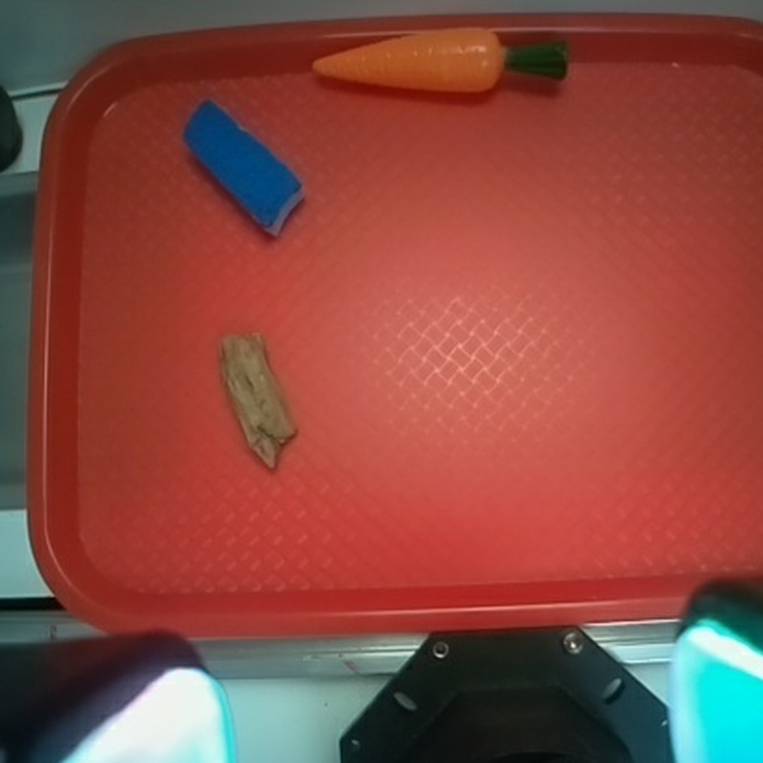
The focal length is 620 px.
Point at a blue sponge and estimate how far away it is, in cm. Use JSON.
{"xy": [242, 166], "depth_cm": 29.4}
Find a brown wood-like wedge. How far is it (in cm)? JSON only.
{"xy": [257, 397], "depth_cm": 29.1}
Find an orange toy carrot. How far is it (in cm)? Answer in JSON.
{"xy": [423, 62], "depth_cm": 29.5}
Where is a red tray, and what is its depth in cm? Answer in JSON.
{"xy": [637, 373], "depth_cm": 29.9}
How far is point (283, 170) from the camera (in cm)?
29.3
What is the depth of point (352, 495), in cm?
29.2
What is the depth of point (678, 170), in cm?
30.8
